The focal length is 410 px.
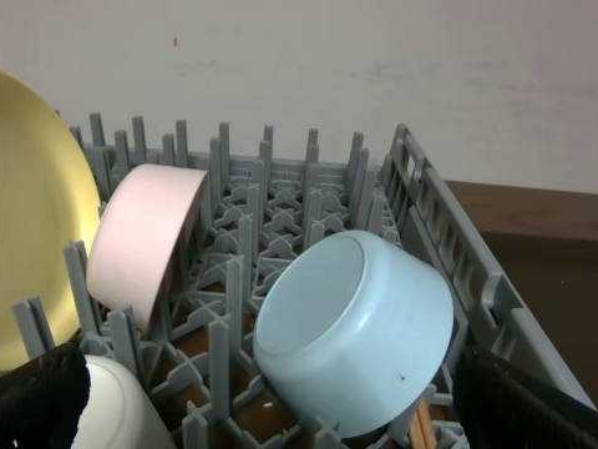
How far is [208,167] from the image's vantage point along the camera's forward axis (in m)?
0.54

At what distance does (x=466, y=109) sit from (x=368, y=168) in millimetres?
220

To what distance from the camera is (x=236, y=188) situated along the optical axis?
19.02 inches

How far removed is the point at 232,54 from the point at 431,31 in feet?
0.85

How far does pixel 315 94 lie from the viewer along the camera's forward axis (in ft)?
1.85

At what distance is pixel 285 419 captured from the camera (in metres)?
0.25

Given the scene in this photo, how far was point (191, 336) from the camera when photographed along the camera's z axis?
305mm

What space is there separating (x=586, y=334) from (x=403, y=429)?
214mm

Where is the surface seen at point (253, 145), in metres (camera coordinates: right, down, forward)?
(-0.069, -0.118, 0.602)

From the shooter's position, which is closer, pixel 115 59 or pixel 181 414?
pixel 181 414

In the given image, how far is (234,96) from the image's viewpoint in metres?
0.57

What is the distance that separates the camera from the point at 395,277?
20.3 cm

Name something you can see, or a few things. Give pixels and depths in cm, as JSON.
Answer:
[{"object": "plain off-white wall", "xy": [363, 75], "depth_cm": 55.1}]

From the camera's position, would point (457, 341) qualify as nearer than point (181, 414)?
No

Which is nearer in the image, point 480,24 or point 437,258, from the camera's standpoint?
point 437,258

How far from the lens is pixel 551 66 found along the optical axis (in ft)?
1.77

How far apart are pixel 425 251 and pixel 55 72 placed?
1.851ft

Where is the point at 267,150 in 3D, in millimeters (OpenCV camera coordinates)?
(-44, -99, 539)
